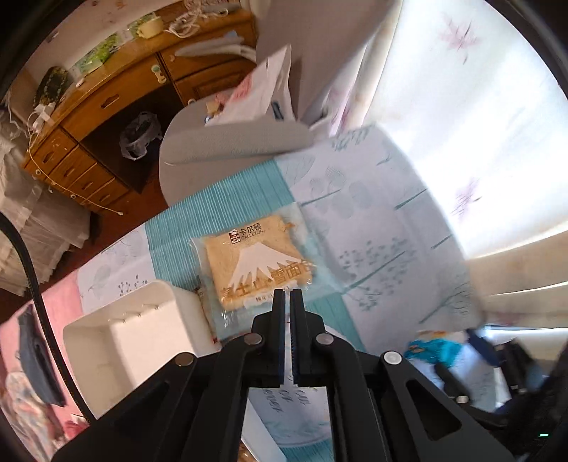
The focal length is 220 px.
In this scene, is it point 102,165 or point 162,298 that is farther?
point 102,165

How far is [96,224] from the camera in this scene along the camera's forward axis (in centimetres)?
101.1

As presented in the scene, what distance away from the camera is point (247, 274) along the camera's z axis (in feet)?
0.768

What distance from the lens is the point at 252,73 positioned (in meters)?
0.415

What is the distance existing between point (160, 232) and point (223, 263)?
0.473ft

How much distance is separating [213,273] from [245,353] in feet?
0.612

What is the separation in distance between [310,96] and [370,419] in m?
0.429

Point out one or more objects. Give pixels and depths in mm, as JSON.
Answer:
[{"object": "white bin", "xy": [117, 316], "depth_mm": 249}, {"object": "bread pack", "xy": [256, 265], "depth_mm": 237}]

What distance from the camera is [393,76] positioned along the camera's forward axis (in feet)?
0.714

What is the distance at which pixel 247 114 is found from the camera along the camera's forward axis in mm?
424

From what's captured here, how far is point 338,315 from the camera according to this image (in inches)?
10.52

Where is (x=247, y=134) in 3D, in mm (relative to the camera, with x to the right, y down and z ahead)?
(-53, -157, 294)

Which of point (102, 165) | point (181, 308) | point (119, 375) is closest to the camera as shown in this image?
point (181, 308)

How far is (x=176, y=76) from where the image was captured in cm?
55.9

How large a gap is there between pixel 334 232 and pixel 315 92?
25.3cm

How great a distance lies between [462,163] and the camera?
215 millimetres

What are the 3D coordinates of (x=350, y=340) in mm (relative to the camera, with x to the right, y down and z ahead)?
(90, 131, 258)

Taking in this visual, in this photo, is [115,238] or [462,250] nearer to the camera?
[462,250]
